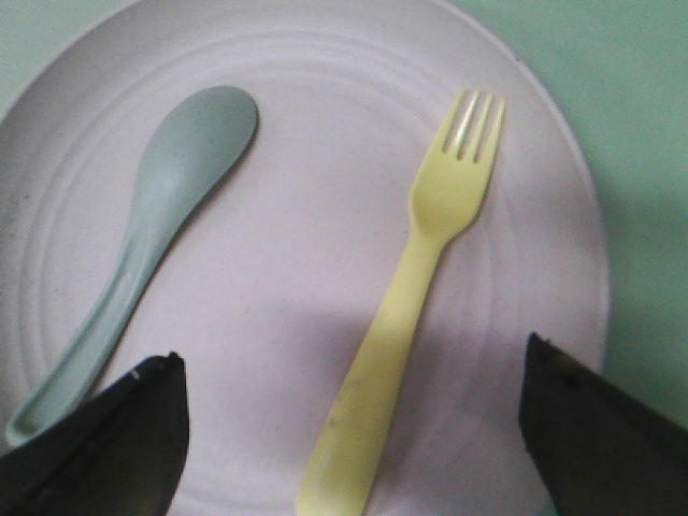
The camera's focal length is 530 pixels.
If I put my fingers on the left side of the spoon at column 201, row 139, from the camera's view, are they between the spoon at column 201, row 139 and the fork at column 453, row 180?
no
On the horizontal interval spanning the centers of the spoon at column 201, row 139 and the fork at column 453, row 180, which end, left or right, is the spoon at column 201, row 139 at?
left
